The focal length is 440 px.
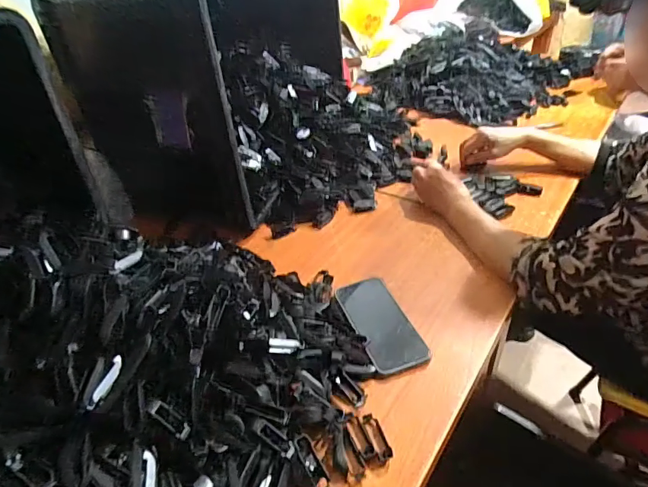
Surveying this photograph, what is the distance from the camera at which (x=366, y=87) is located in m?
1.41

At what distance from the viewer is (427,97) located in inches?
48.15

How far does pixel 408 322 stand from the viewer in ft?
2.01

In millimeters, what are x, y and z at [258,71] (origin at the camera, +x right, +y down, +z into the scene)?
(-149, -391, 984)

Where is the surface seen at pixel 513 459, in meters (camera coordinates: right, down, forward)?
(0.360, 0.408, 0.855)

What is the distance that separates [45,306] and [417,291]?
472 millimetres

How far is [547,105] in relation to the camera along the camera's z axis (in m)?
1.22

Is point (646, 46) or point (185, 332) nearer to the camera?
point (185, 332)

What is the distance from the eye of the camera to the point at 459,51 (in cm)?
126.1

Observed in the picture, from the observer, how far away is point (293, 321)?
561 millimetres

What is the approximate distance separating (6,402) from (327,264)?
453mm

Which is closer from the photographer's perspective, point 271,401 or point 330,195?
point 271,401

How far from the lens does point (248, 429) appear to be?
45.8 centimetres

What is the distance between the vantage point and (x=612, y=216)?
1.834 ft

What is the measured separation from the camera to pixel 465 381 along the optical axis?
541 millimetres

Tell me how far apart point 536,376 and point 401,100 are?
0.86 meters

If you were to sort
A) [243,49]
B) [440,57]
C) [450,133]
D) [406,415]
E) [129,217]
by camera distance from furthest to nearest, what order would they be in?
[440,57] → [450,133] → [243,49] → [129,217] → [406,415]

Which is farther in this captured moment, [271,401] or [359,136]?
[359,136]

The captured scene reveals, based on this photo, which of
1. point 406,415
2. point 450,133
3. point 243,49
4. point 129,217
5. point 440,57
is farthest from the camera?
point 440,57

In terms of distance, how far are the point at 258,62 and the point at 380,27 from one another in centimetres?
95.5

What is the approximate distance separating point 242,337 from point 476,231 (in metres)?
0.42

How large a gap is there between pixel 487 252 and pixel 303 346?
1.132 ft

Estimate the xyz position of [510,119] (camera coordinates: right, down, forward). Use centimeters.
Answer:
(49.5, -33.1, 116.1)
